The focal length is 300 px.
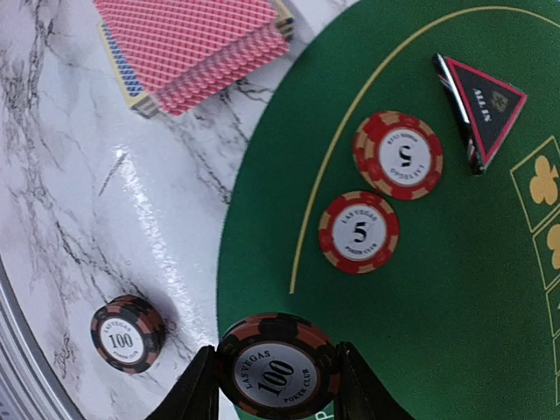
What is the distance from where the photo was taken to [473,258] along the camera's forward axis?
0.460 feet

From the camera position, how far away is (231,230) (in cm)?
14.5

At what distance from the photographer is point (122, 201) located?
14.9 centimetres

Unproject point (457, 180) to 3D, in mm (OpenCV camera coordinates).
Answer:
(98, -14, 140)

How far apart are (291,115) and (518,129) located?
5.53 inches

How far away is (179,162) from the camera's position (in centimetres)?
14.7

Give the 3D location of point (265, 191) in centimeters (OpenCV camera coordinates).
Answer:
(-0.3, -0.8, 14.4)

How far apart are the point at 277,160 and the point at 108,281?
11.5 cm

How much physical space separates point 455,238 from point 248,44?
14.0cm

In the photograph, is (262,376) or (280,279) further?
(280,279)

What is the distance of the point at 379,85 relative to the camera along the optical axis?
140mm

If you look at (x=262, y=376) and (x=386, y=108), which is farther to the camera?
(x=386, y=108)

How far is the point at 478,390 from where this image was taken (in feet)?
0.465

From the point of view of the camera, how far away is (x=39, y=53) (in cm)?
15.0

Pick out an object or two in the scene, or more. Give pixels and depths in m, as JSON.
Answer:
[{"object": "dark chip", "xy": [278, 363], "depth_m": 0.081}]

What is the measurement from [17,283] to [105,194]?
106 millimetres

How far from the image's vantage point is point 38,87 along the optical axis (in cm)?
15.0
